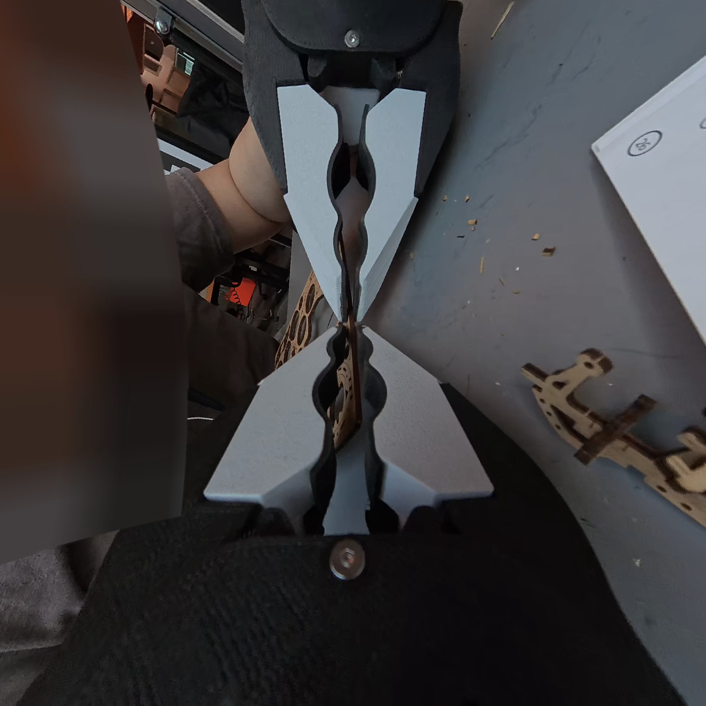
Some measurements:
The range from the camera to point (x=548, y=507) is 6 cm.
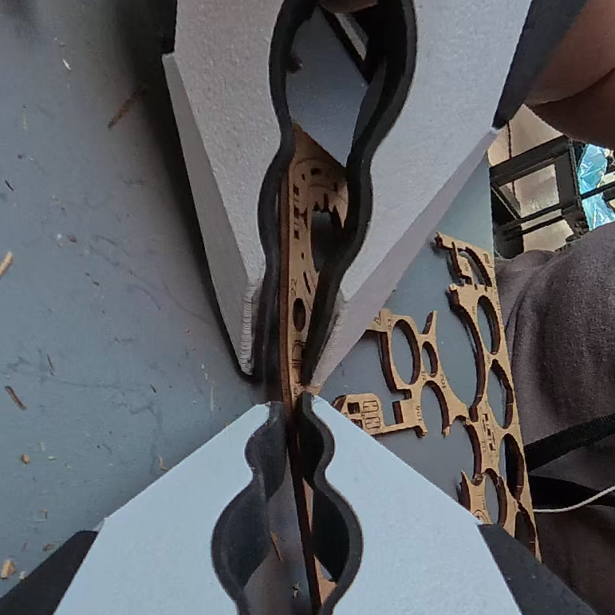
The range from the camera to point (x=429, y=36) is 13 cm.
